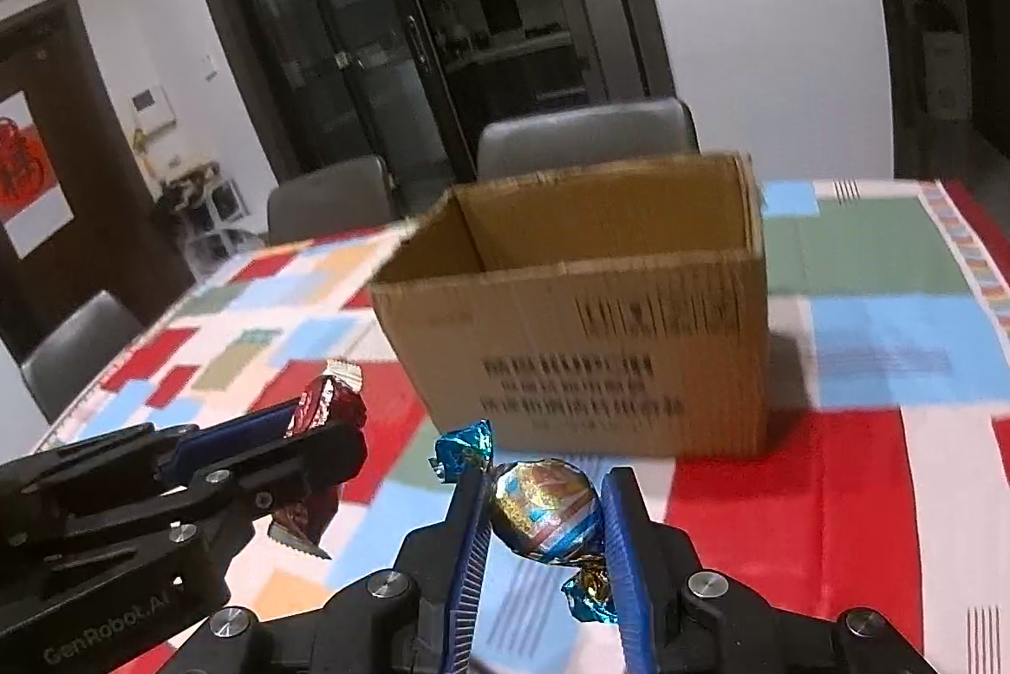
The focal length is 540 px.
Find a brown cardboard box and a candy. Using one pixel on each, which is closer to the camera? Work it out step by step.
Brown cardboard box: pixel (573, 307), depth ~ 27.4 cm
Candy: pixel (332, 397), depth ~ 15.6 cm
Depths: 15.6 < 27.4
Closer: candy
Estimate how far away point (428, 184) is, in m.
1.876
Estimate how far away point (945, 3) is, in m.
2.085
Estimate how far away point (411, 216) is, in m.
1.978
